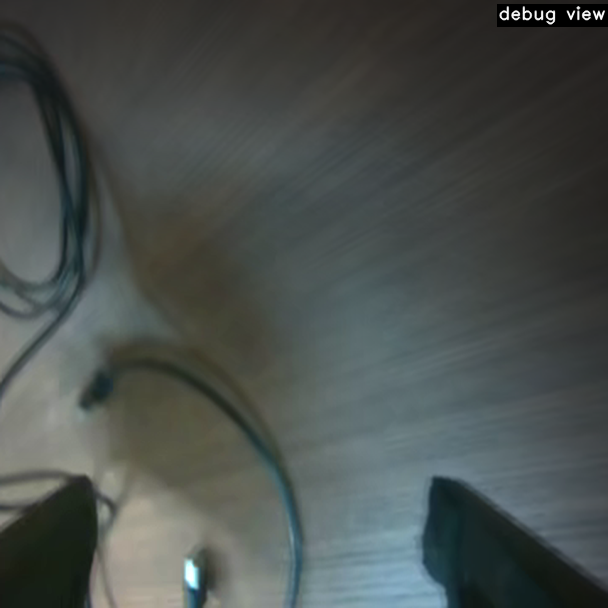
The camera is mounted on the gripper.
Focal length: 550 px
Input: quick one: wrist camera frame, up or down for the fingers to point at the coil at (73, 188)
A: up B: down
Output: A
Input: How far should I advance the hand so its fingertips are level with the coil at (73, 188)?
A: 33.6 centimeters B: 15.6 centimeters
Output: B
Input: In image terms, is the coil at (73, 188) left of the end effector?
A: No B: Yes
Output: B
